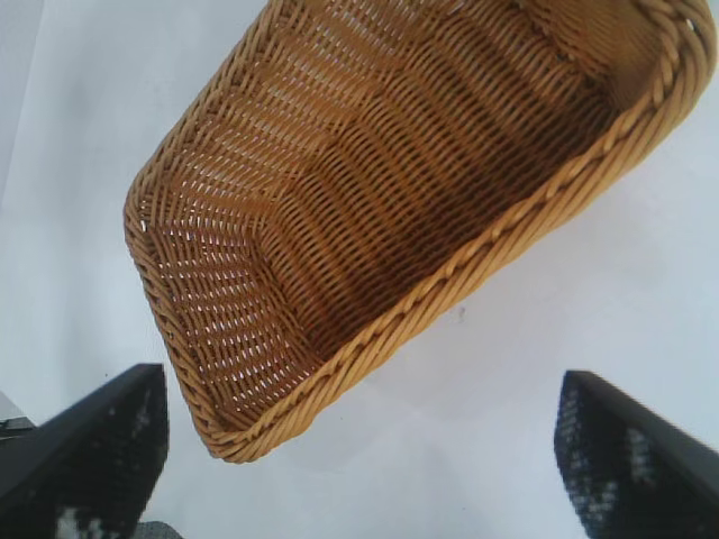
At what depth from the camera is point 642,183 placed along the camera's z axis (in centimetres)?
28.1

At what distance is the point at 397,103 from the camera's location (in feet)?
1.16

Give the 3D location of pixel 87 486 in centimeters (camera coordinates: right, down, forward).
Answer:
(-4.2, 3.5, 8.8)

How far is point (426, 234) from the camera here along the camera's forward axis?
0.33 metres

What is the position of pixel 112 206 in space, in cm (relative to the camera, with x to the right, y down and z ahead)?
(-22.6, -4.6, 52.5)

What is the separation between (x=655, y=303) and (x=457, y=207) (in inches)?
4.30

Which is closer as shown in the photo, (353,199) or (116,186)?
(353,199)

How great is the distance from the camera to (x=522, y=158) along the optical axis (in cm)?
30.4

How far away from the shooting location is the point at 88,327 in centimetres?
52.1

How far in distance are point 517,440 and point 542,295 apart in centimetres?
7.5

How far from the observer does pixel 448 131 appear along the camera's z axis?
331mm

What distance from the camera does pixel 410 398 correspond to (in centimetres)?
33.4

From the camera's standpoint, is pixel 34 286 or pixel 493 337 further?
pixel 34 286

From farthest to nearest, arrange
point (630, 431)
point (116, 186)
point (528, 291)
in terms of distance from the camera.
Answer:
point (116, 186)
point (528, 291)
point (630, 431)

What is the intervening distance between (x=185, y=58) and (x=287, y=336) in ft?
0.90

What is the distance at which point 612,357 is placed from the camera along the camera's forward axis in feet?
0.91

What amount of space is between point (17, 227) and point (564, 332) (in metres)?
0.57

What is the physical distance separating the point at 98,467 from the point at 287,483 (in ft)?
1.00

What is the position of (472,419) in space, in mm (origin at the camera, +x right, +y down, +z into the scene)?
(59, 88, 312)

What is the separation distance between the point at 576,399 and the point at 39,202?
2.026ft

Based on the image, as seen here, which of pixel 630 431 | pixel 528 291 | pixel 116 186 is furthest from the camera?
pixel 116 186

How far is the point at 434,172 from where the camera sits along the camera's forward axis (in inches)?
13.08
